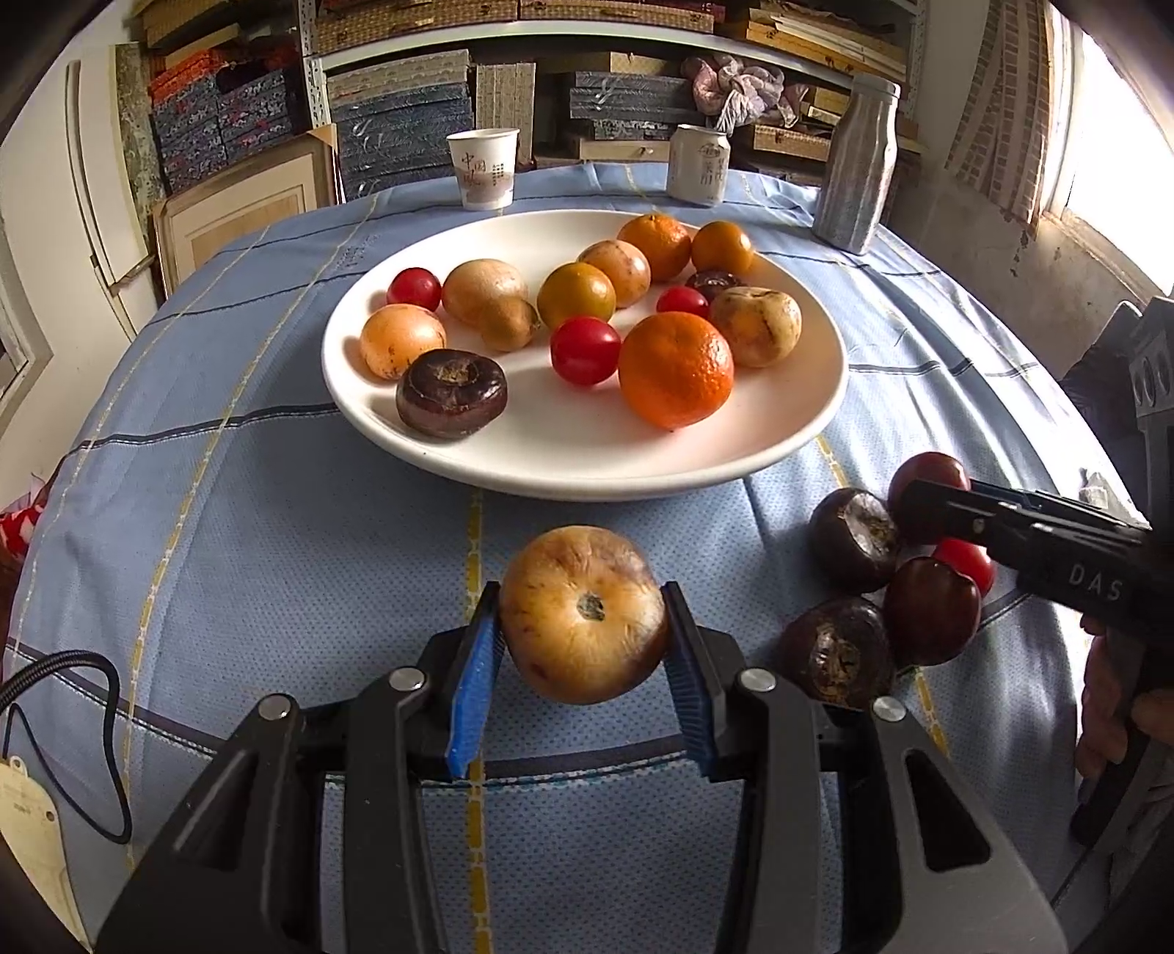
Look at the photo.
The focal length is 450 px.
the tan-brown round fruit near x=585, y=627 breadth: 3.8 cm
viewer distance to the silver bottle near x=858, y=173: 30.8 cm
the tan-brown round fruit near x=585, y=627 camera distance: 9.7 cm
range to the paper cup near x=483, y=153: 33.4 cm
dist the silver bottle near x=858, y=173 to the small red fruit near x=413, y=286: 43.3 cm
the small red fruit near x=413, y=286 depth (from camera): 20.9 cm
